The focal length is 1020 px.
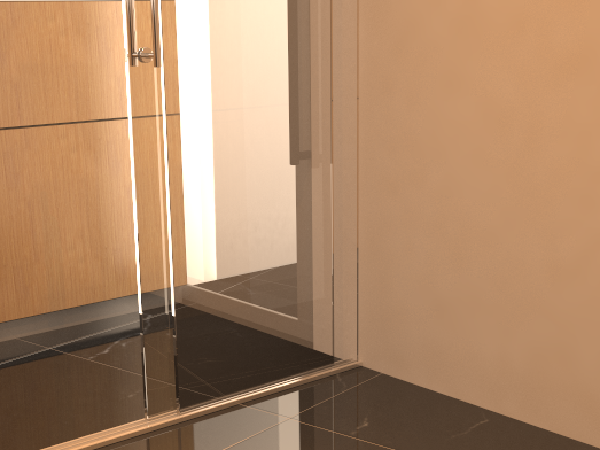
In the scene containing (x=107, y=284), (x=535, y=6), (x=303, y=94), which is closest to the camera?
(x=535, y=6)

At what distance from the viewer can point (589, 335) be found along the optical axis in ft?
10.6

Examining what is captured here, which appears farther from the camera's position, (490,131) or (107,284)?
(107,284)

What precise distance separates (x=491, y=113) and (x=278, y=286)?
982mm

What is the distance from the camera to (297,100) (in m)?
3.67

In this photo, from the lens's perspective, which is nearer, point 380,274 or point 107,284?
point 380,274

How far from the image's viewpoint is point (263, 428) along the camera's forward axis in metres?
3.44

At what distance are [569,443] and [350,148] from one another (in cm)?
134

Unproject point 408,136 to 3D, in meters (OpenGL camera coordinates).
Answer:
(0.39, 0.32, -3.71)

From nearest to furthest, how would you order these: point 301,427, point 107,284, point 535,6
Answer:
point 535,6 → point 301,427 → point 107,284

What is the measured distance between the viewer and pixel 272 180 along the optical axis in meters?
3.65

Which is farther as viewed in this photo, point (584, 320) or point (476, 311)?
point (476, 311)

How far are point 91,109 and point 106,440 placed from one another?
1743 millimetres

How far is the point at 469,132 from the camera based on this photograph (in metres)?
3.50

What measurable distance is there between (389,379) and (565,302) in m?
0.87

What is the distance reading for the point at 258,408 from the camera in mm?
3631

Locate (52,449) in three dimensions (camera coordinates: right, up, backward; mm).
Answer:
(-807, -730, -3257)

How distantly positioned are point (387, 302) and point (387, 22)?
1.04 meters

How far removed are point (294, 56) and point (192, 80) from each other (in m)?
0.45

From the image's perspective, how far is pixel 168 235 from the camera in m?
3.42

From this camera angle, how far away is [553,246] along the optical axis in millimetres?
3295

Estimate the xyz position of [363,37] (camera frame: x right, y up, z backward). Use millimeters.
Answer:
(232, 691, -3818)

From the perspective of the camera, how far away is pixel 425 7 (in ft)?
11.7
